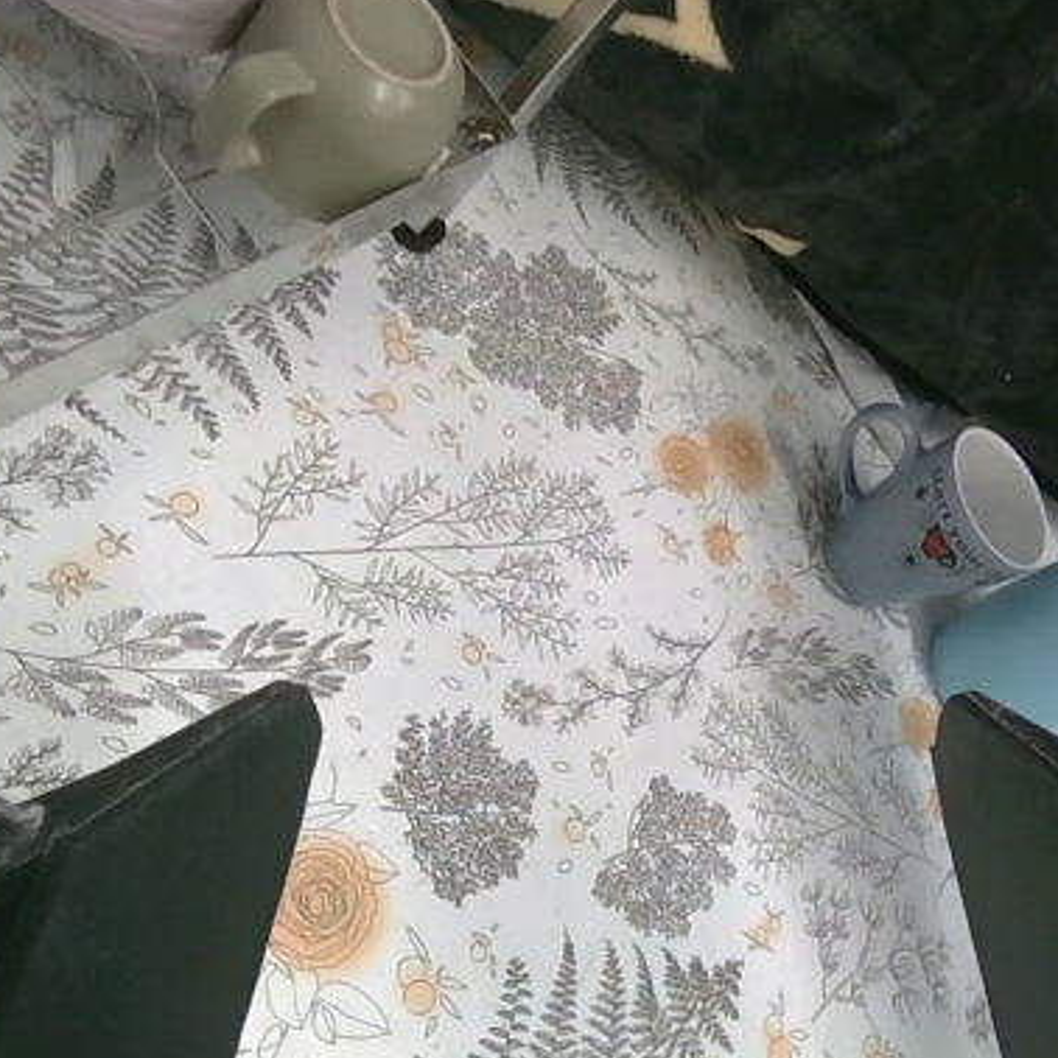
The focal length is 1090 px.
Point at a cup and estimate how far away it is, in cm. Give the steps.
Location: (953, 522)
Endpoints: (842, 499), (1047, 530)
Size in the image = √((1047 - 842)² + (530 - 499)²) = 207 px
True size ≈ 9.4 cm
Depth = focal length · true size / size in the image = 1090 · 9.4 / 207 = 49.5 cm
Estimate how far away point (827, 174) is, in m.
0.449
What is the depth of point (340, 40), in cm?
29.5
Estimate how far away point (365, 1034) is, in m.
0.316
